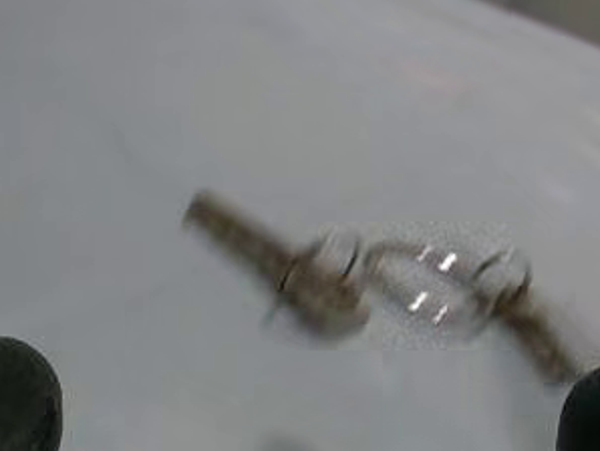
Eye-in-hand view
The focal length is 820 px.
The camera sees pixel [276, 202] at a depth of 264 millimetres.
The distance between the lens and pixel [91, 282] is 188 millimetres.
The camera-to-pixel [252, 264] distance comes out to 222 millimetres.
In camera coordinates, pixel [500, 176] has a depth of 392 millimetres.
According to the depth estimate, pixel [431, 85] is 491 millimetres from the camera.
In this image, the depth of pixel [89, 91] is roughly 287 millimetres.
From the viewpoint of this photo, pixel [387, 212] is 293 millimetres away.
